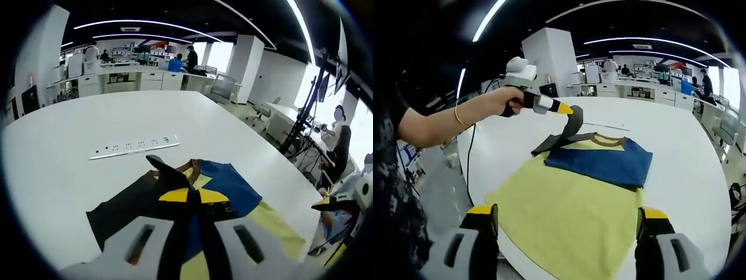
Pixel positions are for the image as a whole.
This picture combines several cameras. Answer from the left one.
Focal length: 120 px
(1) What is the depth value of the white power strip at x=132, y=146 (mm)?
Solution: 337 millimeters
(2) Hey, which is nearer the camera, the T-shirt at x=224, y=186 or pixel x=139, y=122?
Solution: The T-shirt at x=224, y=186
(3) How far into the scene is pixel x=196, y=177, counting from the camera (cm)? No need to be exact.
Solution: 30 centimeters
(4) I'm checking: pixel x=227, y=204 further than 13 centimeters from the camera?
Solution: No
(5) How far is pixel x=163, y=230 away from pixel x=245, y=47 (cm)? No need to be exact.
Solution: 477 centimeters
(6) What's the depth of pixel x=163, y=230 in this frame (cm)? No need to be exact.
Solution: 5 centimeters
